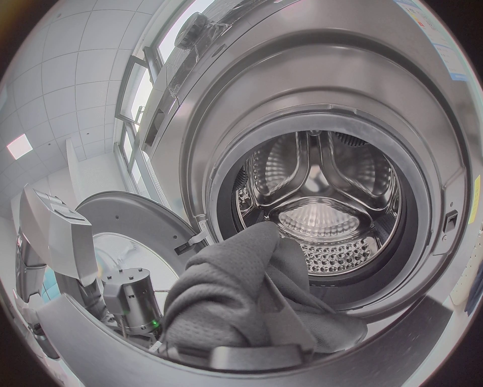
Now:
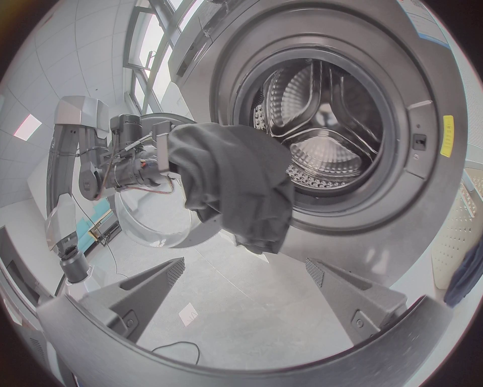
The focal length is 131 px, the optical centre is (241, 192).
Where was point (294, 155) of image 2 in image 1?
[288, 225]
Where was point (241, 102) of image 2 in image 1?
[219, 189]
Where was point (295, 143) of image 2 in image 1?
[284, 211]
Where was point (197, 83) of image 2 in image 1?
[166, 157]
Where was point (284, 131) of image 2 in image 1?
[271, 200]
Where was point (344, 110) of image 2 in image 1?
[336, 172]
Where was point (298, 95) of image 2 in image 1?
[284, 160]
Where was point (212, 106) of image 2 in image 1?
[184, 187]
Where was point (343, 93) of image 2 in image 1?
[334, 153]
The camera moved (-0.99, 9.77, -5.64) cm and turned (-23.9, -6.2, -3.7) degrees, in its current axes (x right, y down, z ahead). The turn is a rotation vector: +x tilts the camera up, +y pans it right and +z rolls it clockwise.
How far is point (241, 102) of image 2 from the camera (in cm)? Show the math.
Match in image 1: (219, 189)
Lens distortion: too large to triangulate
Depth by eye ≈ 23.0 cm
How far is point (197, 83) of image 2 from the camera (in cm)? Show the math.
Match in image 1: (166, 157)
Lens distortion: too large to triangulate
Depth by eye ≈ 25.5 cm
